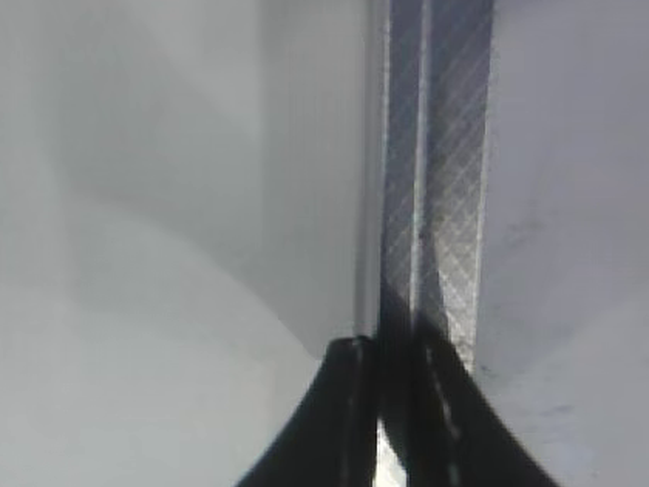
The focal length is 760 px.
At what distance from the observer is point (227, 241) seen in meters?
0.12

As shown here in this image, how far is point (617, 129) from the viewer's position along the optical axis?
0.11 metres

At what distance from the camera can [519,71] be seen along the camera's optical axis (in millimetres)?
106

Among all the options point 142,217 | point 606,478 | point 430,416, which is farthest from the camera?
point 606,478

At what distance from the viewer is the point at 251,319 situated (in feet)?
0.40

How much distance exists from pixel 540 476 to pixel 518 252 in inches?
1.70

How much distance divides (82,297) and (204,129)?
32 mm

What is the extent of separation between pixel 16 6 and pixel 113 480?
76mm

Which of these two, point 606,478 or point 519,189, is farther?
point 606,478

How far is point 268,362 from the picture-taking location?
0.12 metres

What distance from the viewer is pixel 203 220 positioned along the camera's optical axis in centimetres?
11.5

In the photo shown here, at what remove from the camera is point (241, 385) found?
0.13m

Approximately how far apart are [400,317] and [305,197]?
0.02 meters

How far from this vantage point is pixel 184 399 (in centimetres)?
12.6

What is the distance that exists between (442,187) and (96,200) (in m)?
0.05

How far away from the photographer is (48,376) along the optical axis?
0.12 m

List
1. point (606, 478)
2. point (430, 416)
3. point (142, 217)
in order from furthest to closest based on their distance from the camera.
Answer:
point (606, 478) → point (142, 217) → point (430, 416)

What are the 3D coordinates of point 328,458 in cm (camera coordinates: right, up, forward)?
(0.1, -2.3, 8.5)

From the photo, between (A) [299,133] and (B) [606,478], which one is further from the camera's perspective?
(B) [606,478]

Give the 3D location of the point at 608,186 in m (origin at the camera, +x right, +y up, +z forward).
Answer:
(0.044, 0.009, 0.114)

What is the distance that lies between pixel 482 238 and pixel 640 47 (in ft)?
0.12

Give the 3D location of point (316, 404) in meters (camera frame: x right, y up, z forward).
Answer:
(-0.001, -0.020, 0.096)
